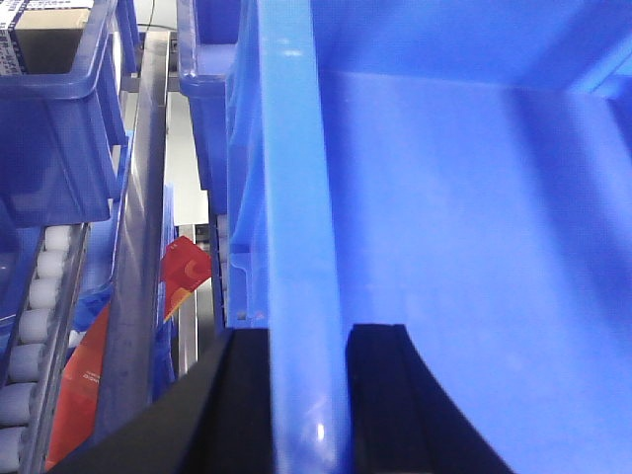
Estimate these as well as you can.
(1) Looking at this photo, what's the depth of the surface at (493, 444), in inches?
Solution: 10.2 in
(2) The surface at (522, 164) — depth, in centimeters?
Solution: 34.1 cm
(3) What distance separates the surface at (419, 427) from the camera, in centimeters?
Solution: 7.6 cm
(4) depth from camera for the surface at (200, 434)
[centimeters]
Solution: 7.4 cm
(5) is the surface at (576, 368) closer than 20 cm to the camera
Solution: nope
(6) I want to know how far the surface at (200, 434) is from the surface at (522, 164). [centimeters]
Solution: 32.2 cm
